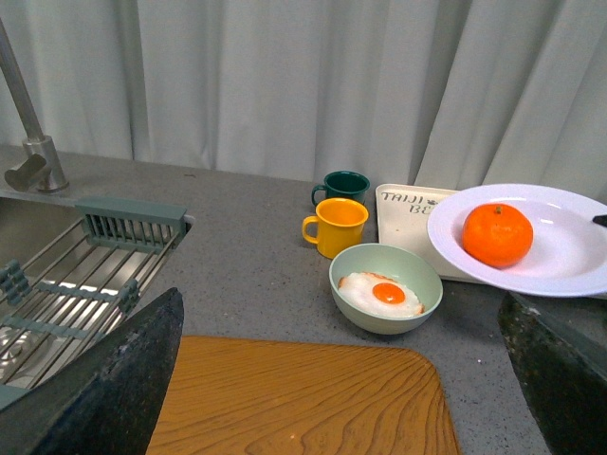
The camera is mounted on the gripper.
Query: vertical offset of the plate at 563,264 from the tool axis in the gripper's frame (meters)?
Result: 0.184 meters down
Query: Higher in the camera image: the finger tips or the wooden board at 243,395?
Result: the finger tips
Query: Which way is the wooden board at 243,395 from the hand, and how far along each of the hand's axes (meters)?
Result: 0.067 meters to the left, 0.247 meters down and 0.155 meters forward
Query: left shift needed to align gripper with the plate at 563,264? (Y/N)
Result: N
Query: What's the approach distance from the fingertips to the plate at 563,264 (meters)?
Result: 0.281 meters
